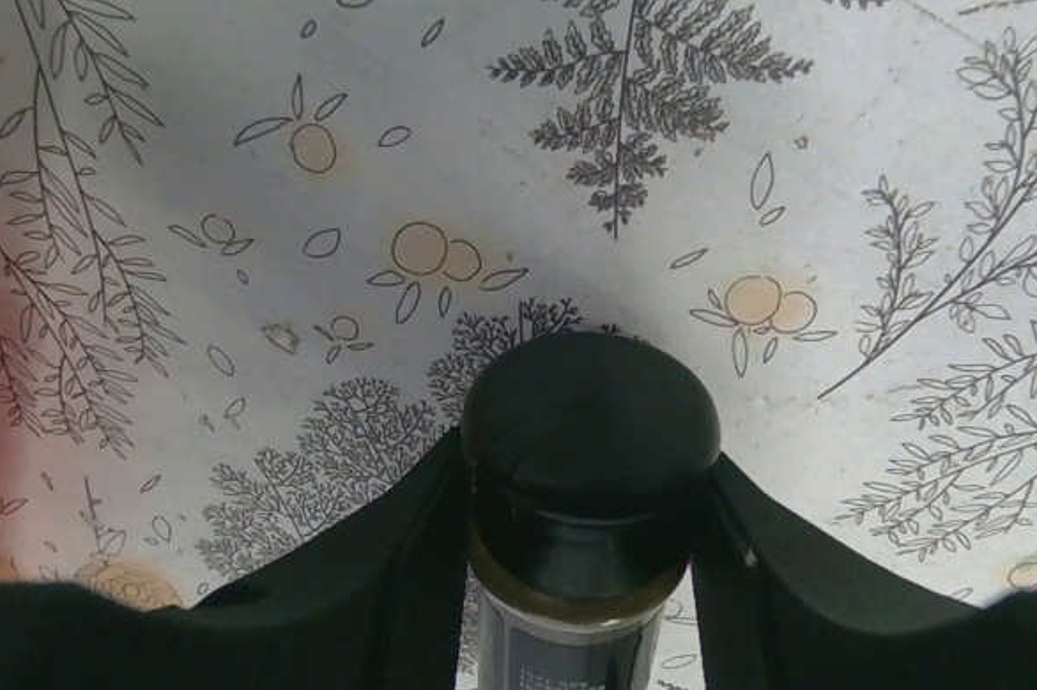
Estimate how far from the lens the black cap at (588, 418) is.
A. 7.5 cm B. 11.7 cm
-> B.
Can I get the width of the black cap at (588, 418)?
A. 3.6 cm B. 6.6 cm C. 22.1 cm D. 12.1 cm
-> A.
